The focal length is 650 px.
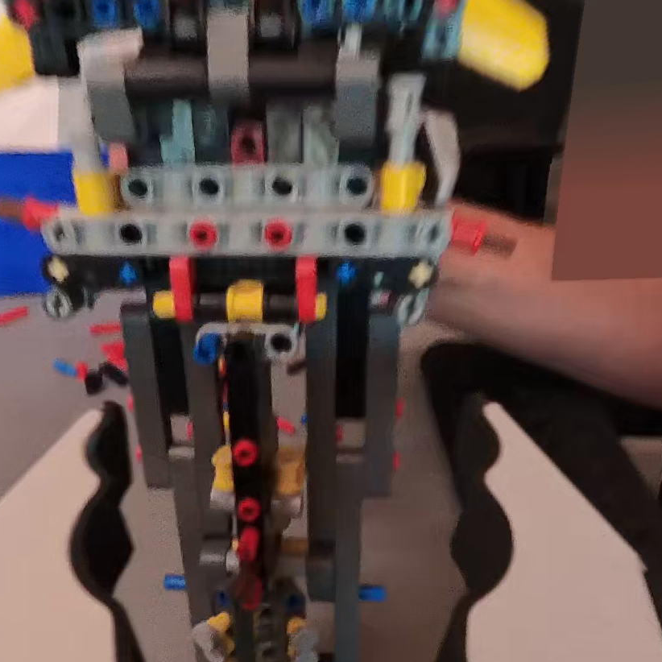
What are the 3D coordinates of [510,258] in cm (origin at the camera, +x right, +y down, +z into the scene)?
(9.3, -3.2, 36.3)

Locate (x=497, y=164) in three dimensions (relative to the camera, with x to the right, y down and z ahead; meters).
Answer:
(0.254, -0.236, 1.110)

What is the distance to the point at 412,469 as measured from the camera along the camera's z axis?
0.356m

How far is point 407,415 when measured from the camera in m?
0.400

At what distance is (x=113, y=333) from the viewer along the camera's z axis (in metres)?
0.447

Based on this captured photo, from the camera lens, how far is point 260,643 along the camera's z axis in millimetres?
164

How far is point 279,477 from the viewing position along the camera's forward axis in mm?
163

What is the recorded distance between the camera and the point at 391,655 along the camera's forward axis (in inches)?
9.86

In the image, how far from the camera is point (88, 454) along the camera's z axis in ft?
0.364

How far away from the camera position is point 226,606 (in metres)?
0.165

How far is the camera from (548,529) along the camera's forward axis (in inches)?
3.79

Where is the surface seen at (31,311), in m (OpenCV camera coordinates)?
(-0.211, -0.009, 0.462)
